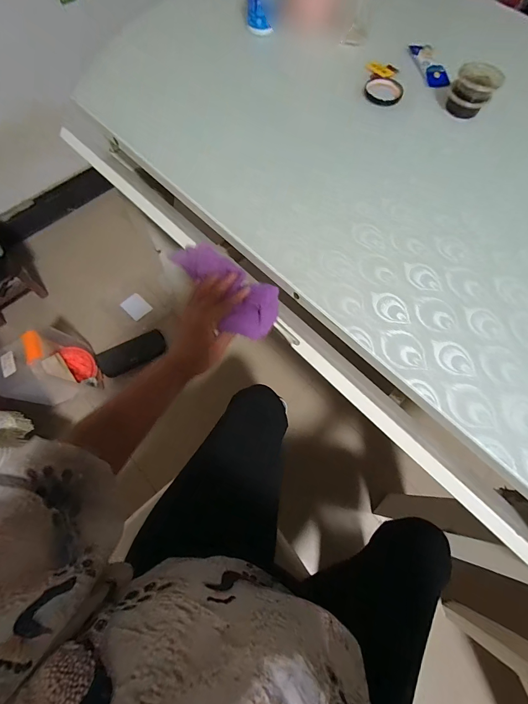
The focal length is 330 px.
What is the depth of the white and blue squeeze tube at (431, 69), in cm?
60.2
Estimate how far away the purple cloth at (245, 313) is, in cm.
44.7
